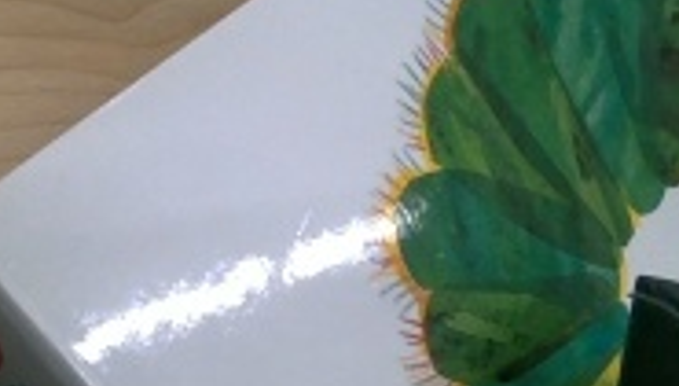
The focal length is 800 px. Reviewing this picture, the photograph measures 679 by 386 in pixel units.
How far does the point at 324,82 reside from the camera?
0.084m

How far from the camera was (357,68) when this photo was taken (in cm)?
8.7

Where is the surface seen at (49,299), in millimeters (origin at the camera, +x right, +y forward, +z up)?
(-23, 60, -8)

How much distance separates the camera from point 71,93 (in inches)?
7.23

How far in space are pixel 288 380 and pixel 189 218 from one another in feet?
0.057

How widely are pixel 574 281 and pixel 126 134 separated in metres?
0.060

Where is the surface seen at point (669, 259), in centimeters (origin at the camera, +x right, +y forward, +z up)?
(4.5, 11.7, -1.0)

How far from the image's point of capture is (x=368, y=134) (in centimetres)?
8.6

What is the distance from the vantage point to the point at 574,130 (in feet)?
0.356

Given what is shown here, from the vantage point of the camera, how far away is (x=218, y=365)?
0.221ft

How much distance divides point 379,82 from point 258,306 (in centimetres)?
3.0

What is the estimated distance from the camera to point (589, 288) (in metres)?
0.104

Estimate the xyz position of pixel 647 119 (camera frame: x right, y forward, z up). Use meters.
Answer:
(0.043, 0.121, 0.010)

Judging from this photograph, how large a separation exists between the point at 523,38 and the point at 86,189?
0.063m

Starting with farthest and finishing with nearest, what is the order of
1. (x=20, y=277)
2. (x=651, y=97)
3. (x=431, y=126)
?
(x=651, y=97)
(x=431, y=126)
(x=20, y=277)

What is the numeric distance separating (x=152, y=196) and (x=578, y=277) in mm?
58

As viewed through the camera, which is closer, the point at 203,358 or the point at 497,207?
the point at 203,358

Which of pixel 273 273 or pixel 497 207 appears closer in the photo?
pixel 273 273

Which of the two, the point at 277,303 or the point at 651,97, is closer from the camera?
the point at 277,303

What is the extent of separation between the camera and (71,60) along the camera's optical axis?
19.3 centimetres

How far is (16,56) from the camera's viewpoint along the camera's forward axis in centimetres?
18.1

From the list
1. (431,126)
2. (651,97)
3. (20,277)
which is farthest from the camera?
(651,97)
